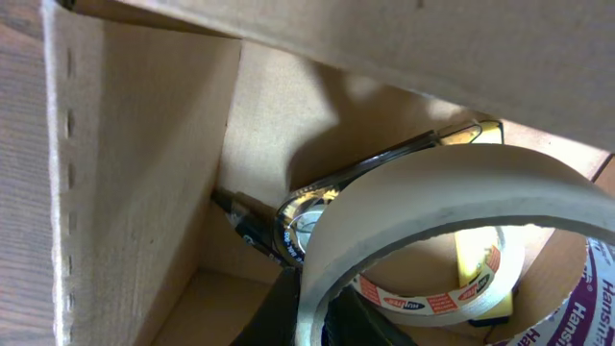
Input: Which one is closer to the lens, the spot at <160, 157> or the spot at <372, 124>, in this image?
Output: the spot at <160, 157>
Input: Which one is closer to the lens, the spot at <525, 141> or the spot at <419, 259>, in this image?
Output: the spot at <525, 141>
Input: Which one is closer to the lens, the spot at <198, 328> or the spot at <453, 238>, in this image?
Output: the spot at <198, 328>
